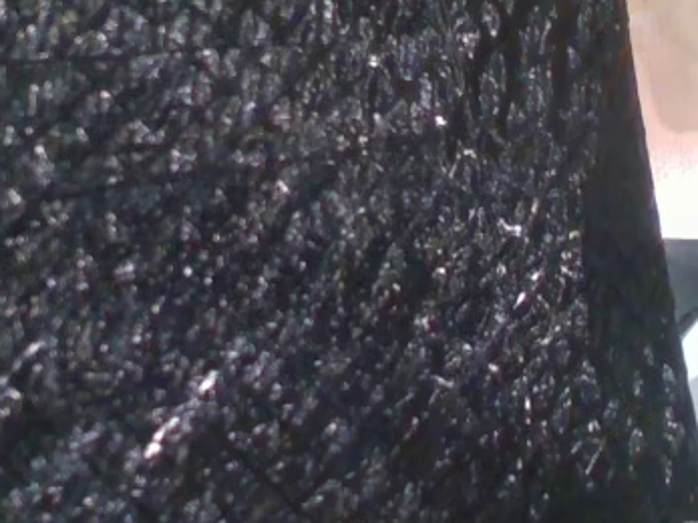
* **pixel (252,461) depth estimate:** 0.214 metres
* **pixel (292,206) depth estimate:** 0.229 metres
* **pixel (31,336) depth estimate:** 0.207 metres
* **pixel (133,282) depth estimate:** 0.215 metres
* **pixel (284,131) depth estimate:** 0.234 metres
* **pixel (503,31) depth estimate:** 0.260 metres
